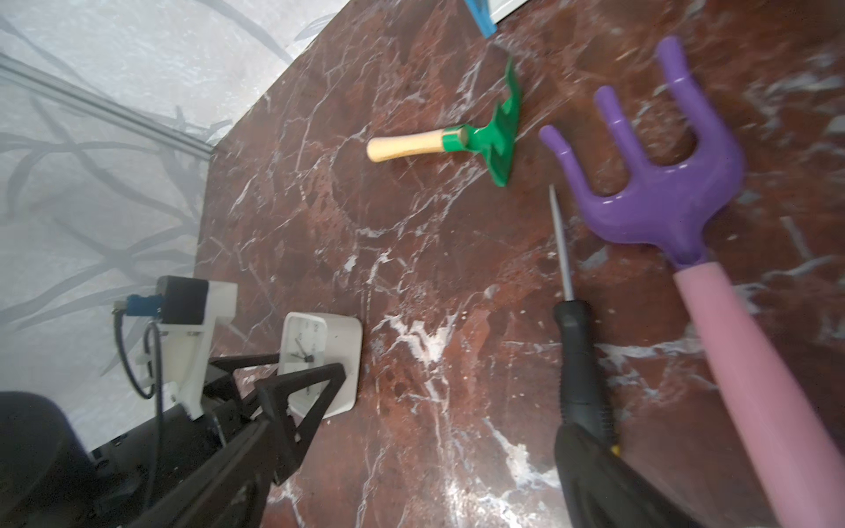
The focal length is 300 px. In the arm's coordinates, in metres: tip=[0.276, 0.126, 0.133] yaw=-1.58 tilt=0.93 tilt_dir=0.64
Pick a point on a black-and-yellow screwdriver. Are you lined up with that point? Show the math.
Black-and-yellow screwdriver: pixel (575, 357)
Going straight down, the gripper lands at: (540, 388)
Offset right in the image ≈ 0.027 m
Offset up in the image ≈ 0.020 m
Image right, in the arm's axes = (cos(yaw), sin(yaw)) = (cos(-1.58), sin(-1.58)) = (-0.009, -1.000)
Image up, in the arm's axes = (-sin(yaw), cos(yaw)) = (1.000, -0.009)
Move = offset right × image right + offset up × image up = 0.027 × (-0.009, -1.000) + 0.020 × (1.000, -0.009) = (0.020, -0.027) m
Target = tip + move = (0.276, 0.126) + (0.020, -0.027) = (0.296, 0.099) m
Length of the move = √(0.020² + (-0.027)²) = 0.034 m
Lined up (within 0.02 m)? 0.034 ≥ 0.02, so no
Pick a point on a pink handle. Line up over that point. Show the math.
Pink handle: pixel (747, 361)
Going straight down, the gripper lands at: (540, 388)
Offset right in the image ≈ 0.092 m
Offset up in the image ≈ 0.021 m
Image right, in the arm's axes = (cos(yaw), sin(yaw)) = (cos(-1.58), sin(-1.58)) = (-0.009, -1.000)
Image up, in the arm's axes = (-sin(yaw), cos(yaw)) = (1.000, -0.009)
Move = offset right × image right + offset up × image up = 0.092 × (-0.009, -1.000) + 0.021 × (1.000, -0.009) = (0.020, -0.092) m
Target = tip + move = (0.276, 0.126) + (0.020, -0.092) = (0.296, 0.034) m
Length of the move = √(0.020² + (-0.092)²) = 0.094 m
Lined up to begin with (within 0.02 m)? 0.094 ≥ 0.02, so no
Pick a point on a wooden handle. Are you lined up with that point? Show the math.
Wooden handle: pixel (409, 146)
Going straight down, the gripper lands at: (540, 388)
Offset right in the image ≈ -0.092 m
Offset up in the image ≈ 0.190 m
Image right, in the arm's axes = (cos(yaw), sin(yaw)) = (cos(-1.58), sin(-1.58)) = (-0.009, -1.000)
Image up, in the arm's axes = (-sin(yaw), cos(yaw)) = (1.000, -0.009)
Move = offset right × image right + offset up × image up = -0.092 × (-0.009, -1.000) + 0.190 × (1.000, -0.009) = (0.191, 0.090) m
Target = tip + move = (0.276, 0.126) + (0.191, 0.090) = (0.467, 0.216) m
Length of the move = √(0.191² + 0.090²) = 0.211 m
Lined up (within 0.02 m)? 0.211 ≥ 0.02, so no
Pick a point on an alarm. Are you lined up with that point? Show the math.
Alarm: pixel (343, 336)
Going straight down, the gripper lands at: (540, 388)
Offset right in the image ≈ -0.170 m
Offset up in the image ≈ 0.030 m
Image right, in the arm's axes = (cos(yaw), sin(yaw)) = (cos(-1.58), sin(-1.58)) = (-0.009, -1.000)
Image up, in the arm's axes = (-sin(yaw), cos(yaw)) = (1.000, -0.009)
Move = offset right × image right + offset up × image up = -0.170 × (-0.009, -1.000) + 0.030 × (1.000, -0.009) = (0.032, 0.170) m
Target = tip + move = (0.276, 0.126) + (0.032, 0.170) = (0.308, 0.296) m
Length of the move = √(0.032² + 0.170²) = 0.173 m
Lined up (within 0.02 m)? 0.173 ≥ 0.02, so no
